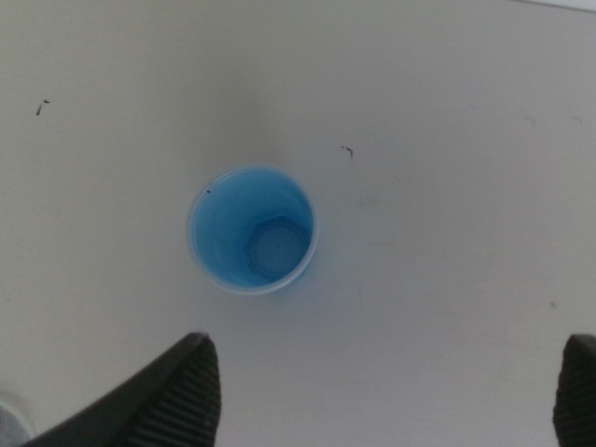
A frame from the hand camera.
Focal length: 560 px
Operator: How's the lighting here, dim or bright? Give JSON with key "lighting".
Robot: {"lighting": "dim"}
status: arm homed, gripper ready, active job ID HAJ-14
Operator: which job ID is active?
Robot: HAJ-14
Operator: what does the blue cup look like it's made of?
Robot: Thin plastic
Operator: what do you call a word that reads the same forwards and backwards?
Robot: A palindrome
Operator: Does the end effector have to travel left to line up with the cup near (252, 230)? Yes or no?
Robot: Yes.
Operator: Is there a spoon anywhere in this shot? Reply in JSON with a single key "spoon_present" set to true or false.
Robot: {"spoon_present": false}
